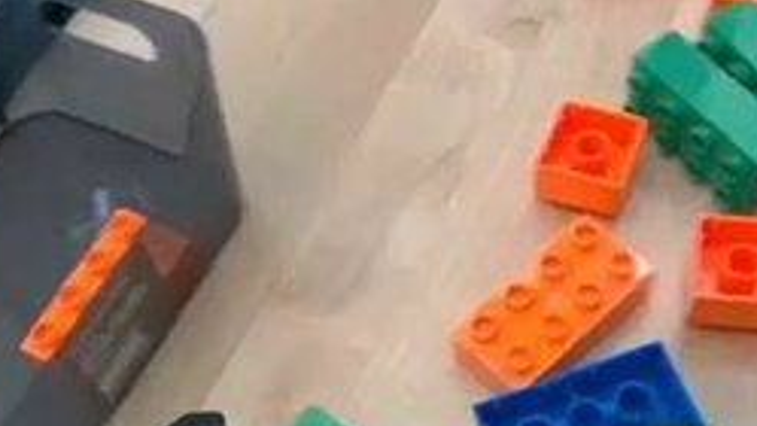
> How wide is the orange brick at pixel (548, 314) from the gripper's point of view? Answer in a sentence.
Side to side, the width of the orange brick at pixel (548, 314) is about 31 millimeters.
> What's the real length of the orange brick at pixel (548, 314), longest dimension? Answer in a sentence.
The span of the orange brick at pixel (548, 314) along its longest direction is 67 millimeters.
